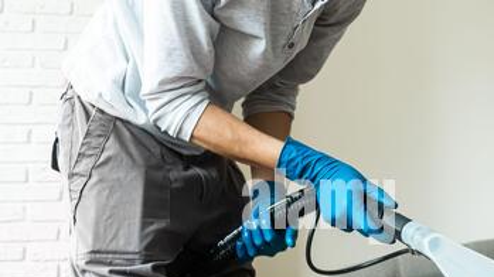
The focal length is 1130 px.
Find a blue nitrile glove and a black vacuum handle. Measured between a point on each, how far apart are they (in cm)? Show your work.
Blue nitrile glove: at (337, 188), depth ≈ 194.2 cm
Black vacuum handle: at (295, 214), depth ≈ 204.7 cm
Offset in the image plane ≈ 8.7 cm
Depth offset = 204.7 - 194.2 = 10.5 cm
Straight-line distance = √(offset in the image plane² + depth offset²) = √(8.7² + 10.5²) = 13.6 cm
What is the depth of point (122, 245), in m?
1.935
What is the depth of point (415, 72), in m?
3.739
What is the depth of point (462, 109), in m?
3.716
